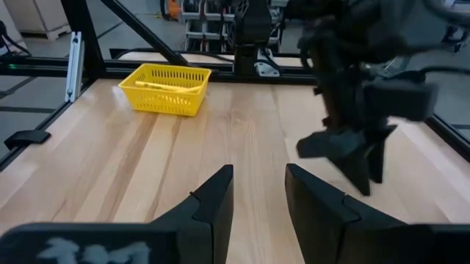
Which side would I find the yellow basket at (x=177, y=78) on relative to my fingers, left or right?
Left
